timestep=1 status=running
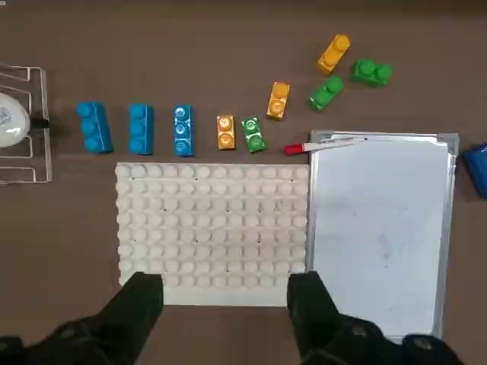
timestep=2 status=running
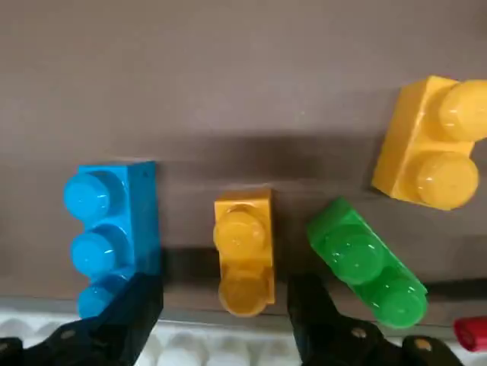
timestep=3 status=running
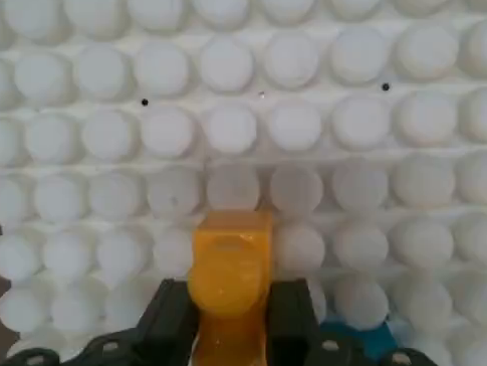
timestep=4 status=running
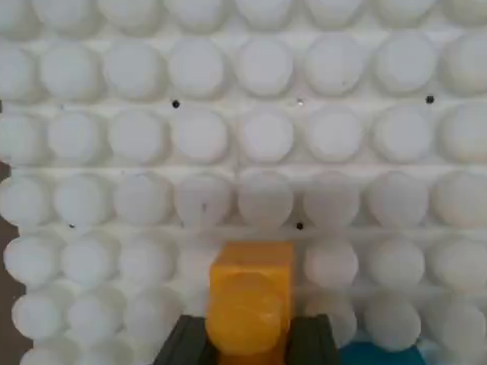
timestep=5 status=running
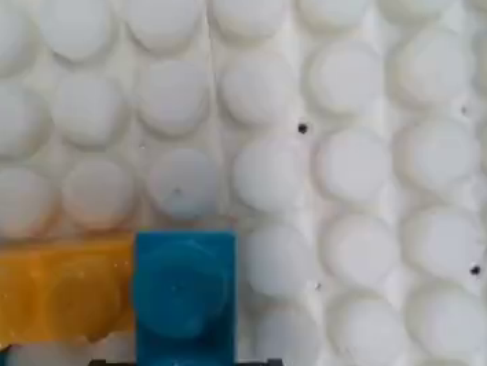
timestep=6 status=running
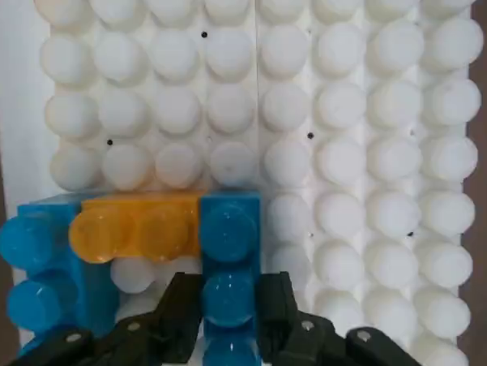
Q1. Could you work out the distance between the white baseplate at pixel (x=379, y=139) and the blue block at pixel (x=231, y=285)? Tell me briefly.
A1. About 121 millimeters, straight-line.

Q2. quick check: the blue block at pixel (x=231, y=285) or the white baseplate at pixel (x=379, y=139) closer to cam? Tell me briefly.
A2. The blue block is in front.

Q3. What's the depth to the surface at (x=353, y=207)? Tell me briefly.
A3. Estimated at 178 millimeters.

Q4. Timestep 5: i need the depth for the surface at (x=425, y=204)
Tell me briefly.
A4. Roughly 203 millimeters from the viewpoint.

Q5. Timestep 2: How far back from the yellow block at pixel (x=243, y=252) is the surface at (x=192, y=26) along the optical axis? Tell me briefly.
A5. It's 36 millimeters deeper.

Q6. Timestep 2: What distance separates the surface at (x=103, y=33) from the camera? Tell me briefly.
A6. It's 192 millimeters away.

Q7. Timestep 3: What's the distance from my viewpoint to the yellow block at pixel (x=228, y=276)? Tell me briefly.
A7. 125 millimeters.

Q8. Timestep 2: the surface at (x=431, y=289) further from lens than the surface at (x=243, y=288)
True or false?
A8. true

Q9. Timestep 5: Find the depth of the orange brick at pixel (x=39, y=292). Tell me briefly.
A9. 163 millimeters, roughly.

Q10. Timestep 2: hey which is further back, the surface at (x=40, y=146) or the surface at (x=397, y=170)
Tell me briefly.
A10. The surface at (x=40, y=146) is deeper.

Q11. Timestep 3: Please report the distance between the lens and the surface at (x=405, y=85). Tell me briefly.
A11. 189 millimeters from the camera.

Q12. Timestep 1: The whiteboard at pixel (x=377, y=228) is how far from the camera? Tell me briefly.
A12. I'd estimate 591 millimeters.

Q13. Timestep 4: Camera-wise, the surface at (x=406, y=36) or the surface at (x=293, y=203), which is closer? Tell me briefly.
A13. The surface at (x=406, y=36), I think.

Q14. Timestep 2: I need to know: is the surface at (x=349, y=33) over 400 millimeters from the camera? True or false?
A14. false

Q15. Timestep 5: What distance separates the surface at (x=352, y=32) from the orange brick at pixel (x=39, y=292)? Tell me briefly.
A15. Around 141 millimeters, point to point.

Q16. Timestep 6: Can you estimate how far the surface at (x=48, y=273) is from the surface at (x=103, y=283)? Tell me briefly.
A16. That's roughly 33 millimeters.

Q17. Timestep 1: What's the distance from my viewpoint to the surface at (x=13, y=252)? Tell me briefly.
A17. The depth is 621 millimeters.

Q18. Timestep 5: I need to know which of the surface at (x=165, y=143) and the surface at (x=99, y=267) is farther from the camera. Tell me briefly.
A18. Farther: the surface at (x=165, y=143)

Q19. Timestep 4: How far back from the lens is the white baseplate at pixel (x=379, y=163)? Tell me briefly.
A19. About 192 millimeters from the camera.

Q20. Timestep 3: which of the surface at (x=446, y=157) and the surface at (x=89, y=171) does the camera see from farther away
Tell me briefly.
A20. Probably the surface at (x=89, y=171).

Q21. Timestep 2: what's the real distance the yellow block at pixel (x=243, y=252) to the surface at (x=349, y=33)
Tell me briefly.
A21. I'd say 142 millimeters.

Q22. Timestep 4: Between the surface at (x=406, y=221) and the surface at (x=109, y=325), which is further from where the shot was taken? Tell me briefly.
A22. The surface at (x=109, y=325).

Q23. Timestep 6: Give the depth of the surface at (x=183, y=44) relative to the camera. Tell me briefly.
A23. 178 millimeters.

